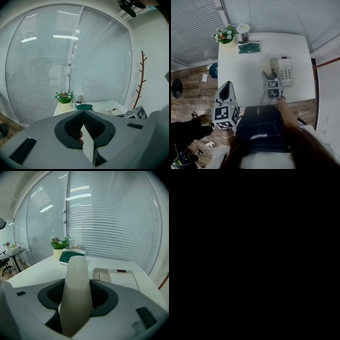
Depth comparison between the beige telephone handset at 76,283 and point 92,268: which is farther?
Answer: point 92,268
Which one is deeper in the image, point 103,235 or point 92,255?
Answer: point 92,255
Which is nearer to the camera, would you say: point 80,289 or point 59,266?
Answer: point 80,289
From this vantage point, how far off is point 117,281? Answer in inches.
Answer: 5.2
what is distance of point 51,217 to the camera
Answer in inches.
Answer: 16.1
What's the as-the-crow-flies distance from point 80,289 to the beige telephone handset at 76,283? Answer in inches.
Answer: 0.6
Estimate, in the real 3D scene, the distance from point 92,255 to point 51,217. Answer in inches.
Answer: 25.1
